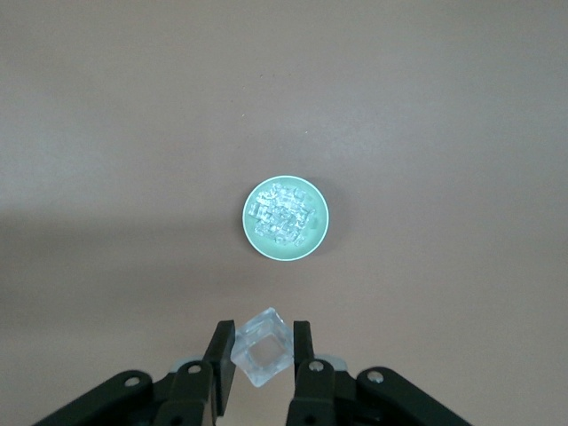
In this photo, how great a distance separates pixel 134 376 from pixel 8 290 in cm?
67.4

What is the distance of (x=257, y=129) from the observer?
1.884 ft

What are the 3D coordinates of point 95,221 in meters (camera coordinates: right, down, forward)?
(-0.331, 0.012, 0.592)

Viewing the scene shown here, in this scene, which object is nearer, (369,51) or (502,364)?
(369,51)

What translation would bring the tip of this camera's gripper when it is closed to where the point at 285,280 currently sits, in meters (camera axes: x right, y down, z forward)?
(0.010, 0.057, 0.440)

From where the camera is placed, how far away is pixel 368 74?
563 mm

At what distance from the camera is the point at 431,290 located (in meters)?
0.606

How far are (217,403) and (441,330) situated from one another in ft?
1.948

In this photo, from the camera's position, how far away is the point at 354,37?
21.91 inches

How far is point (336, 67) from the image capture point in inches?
22.13

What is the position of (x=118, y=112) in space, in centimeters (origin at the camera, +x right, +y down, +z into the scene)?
(-28.0, -17.1, 57.1)

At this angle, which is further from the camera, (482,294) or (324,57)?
(482,294)

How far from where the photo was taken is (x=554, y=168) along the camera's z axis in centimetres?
58.0

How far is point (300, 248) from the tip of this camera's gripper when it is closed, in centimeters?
40.7

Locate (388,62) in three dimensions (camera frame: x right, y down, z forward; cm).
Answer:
(16.8, -25.0, 56.1)

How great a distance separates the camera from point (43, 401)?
2.073ft

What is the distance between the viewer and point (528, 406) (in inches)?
24.89

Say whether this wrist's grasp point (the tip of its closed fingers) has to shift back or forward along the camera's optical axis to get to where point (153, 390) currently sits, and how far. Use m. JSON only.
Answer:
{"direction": "back", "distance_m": 0.052}

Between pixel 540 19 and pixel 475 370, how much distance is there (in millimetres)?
609

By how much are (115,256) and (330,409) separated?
59.6cm

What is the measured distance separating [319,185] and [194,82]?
0.886 ft

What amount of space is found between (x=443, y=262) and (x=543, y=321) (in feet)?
0.715

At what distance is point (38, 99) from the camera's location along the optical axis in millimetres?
569

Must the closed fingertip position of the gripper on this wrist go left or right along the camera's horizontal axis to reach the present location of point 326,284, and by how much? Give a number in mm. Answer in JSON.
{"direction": "right", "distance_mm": 81}

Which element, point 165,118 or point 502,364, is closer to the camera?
point 165,118
